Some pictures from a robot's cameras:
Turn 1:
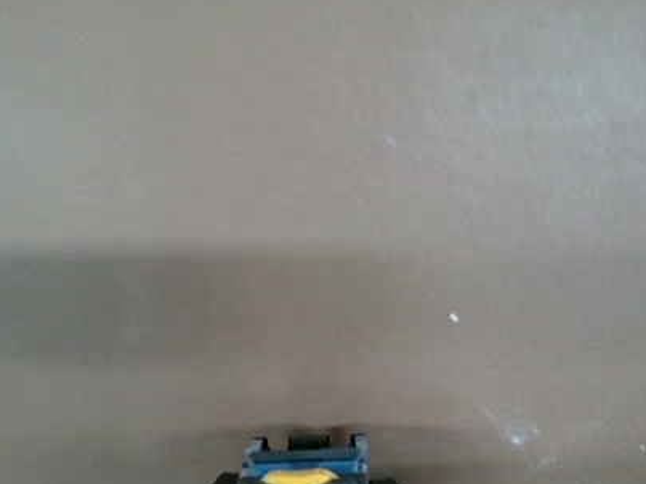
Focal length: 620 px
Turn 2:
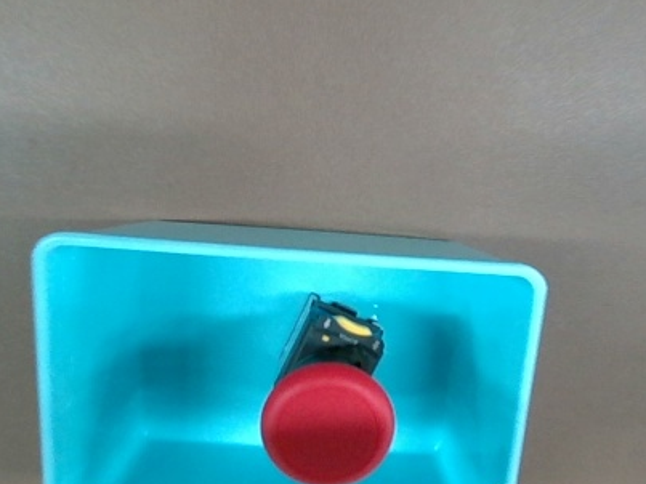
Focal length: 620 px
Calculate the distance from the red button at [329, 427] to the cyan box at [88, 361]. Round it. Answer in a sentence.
I'd say 9 cm.
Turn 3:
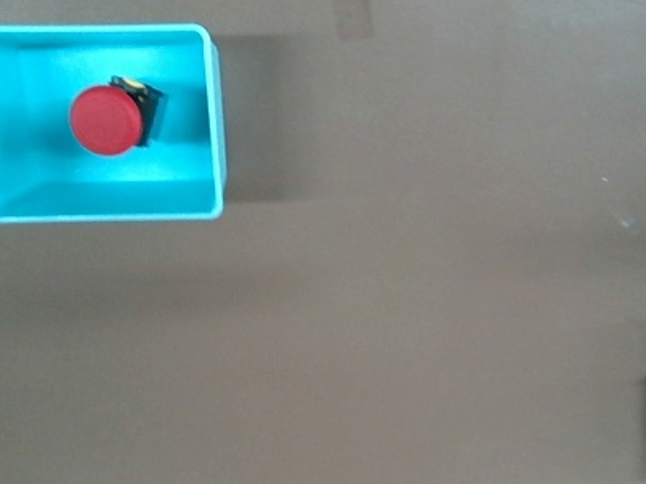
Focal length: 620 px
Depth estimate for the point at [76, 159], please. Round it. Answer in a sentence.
The point at [76, 159] sits about 44 cm away.
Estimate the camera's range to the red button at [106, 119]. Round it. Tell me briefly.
About 35 cm.
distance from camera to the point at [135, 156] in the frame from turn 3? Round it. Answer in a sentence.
The camera is 44 cm from the point at [135, 156] in the frame from turn 3.
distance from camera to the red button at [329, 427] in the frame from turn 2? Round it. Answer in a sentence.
It's 17 cm away.
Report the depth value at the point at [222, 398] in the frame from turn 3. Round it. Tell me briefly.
Roughly 49 cm.
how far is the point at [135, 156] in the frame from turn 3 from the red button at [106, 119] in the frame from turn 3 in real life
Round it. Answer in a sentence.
It's about 9 cm.
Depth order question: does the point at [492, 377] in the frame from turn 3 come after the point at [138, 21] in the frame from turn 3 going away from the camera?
Yes.
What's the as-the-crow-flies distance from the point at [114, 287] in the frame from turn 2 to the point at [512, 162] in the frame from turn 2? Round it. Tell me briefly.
About 15 cm apart.
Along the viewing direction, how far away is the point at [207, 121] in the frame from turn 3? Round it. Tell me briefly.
Somewhere near 43 cm.
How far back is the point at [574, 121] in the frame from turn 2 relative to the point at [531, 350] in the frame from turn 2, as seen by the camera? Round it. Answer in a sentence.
The point at [574, 121] in the frame from turn 2 is farther by 6 cm.
